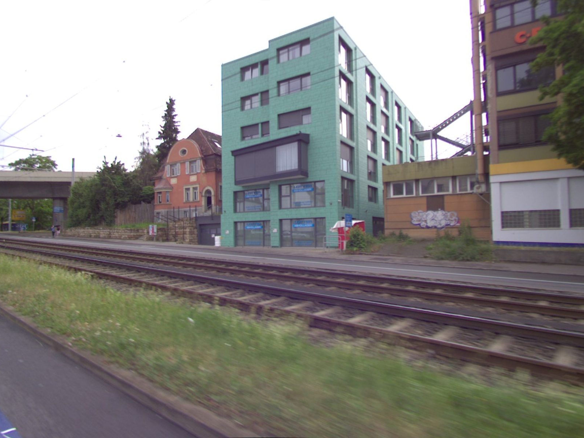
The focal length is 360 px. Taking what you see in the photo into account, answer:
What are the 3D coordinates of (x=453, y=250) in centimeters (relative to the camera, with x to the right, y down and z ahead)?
(789, 149, 1846)

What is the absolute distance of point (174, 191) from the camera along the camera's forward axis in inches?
1803

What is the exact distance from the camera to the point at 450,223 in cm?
2736

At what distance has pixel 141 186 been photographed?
151ft

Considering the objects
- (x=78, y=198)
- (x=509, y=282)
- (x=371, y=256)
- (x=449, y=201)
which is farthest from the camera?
(x=78, y=198)

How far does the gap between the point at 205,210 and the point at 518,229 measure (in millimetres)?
31787

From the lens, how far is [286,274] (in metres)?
11.9

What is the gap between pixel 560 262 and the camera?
16.1 meters

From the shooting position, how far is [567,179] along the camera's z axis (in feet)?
67.7

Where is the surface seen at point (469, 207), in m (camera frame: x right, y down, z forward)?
(12.57, -0.82, 26.76)

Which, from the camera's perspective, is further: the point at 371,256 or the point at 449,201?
the point at 449,201

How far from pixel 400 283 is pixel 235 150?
28.6m

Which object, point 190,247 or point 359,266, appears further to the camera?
point 190,247

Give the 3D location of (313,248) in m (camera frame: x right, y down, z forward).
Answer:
(1.72, 2.35, 30.30)

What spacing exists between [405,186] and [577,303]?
2245cm

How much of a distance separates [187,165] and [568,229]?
37452 millimetres

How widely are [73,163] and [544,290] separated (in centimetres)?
6183

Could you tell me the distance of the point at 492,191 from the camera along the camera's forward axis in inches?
877

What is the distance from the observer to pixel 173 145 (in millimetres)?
56369

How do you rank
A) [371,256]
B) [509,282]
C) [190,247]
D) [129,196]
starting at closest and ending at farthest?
1. [509,282]
2. [371,256]
3. [190,247]
4. [129,196]

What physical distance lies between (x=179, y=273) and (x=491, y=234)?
891 inches

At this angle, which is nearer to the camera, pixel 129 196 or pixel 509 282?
pixel 509 282

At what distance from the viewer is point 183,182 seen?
45037mm
